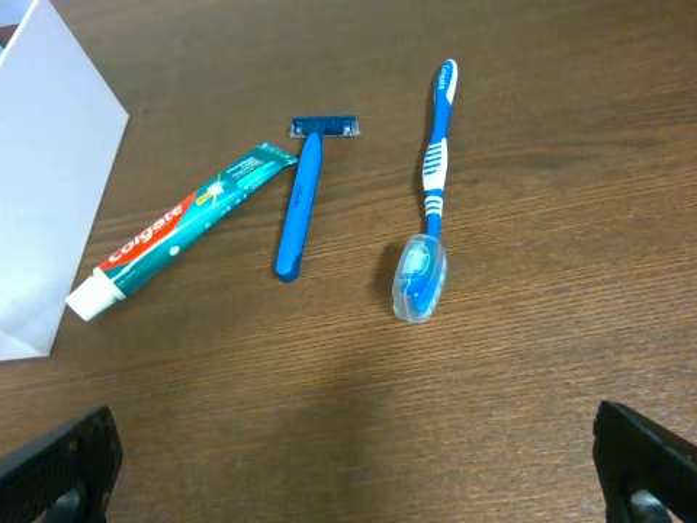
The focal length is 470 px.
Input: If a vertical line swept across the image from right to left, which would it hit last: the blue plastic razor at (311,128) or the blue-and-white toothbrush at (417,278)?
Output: the blue plastic razor
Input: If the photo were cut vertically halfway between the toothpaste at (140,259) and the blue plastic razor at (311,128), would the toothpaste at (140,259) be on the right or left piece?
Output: left
